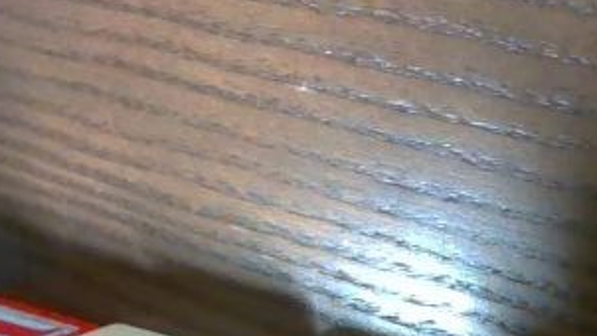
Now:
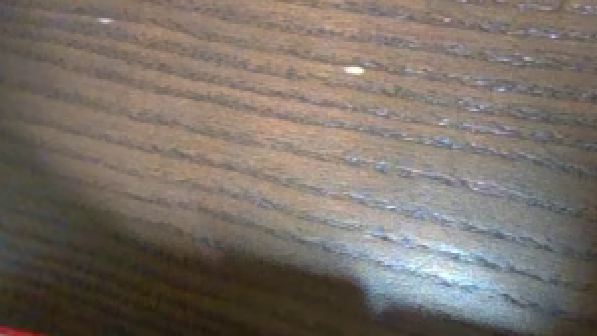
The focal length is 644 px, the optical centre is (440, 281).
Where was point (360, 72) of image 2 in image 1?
out of view
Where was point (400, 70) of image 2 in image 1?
out of view
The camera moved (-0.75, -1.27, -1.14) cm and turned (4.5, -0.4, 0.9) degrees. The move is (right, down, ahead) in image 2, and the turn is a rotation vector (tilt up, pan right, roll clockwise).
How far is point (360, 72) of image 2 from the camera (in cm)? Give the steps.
Match in image 1: out of view, so can't triangulate
Depth ≈ 10.2 cm
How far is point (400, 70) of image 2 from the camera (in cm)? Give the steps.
Match in image 1: out of view, so can't triangulate
Depth ≈ 10.0 cm
